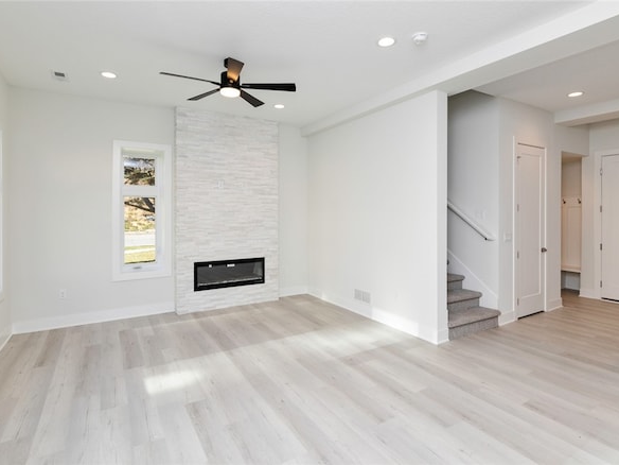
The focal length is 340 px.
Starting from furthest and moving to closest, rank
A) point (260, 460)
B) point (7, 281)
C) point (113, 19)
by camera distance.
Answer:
point (7, 281), point (113, 19), point (260, 460)

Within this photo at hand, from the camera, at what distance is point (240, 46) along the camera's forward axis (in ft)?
10.0

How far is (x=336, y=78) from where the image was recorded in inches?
151

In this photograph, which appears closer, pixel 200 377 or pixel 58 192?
pixel 200 377

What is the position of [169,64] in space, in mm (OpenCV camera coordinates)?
(-1416, -1690, 3412)

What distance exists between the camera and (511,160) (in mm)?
4617

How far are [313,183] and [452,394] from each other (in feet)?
13.6

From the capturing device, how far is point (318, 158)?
19.5 ft

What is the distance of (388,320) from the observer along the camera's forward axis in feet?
14.7

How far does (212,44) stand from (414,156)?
2.50 metres

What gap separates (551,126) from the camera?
5.24 meters

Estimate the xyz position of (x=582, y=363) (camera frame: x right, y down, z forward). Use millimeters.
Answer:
(2603, 1251, 3339)

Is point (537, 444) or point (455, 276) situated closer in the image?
point (537, 444)

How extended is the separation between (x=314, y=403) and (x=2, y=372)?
2.86 meters

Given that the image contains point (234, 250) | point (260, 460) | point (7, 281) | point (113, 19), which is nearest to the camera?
point (260, 460)

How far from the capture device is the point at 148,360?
335 cm

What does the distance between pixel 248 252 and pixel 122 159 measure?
7.32ft

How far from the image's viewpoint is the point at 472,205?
15.6ft

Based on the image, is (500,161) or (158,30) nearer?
(158,30)

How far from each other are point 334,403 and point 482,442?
100 cm

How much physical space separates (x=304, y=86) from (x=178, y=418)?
3597 millimetres

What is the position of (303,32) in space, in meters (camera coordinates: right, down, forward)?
(-0.05, -1.66, 2.85)

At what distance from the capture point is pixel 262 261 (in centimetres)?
561
